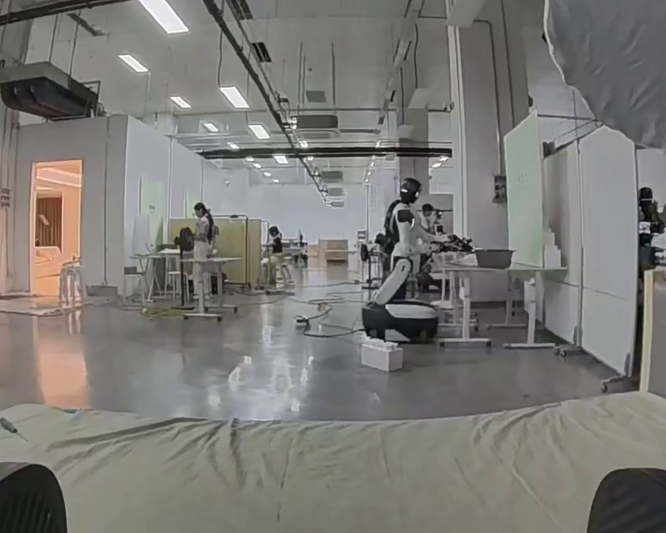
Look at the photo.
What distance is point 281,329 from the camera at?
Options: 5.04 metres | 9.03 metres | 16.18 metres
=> 5.04 metres
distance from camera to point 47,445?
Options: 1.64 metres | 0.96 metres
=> 0.96 metres
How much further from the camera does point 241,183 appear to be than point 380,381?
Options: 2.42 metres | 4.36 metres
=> 4.36 metres
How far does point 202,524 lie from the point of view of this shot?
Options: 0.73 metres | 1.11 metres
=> 0.73 metres
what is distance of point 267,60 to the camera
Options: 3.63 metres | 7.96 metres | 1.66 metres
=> 7.96 metres
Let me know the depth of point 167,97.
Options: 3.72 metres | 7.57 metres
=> 7.57 metres
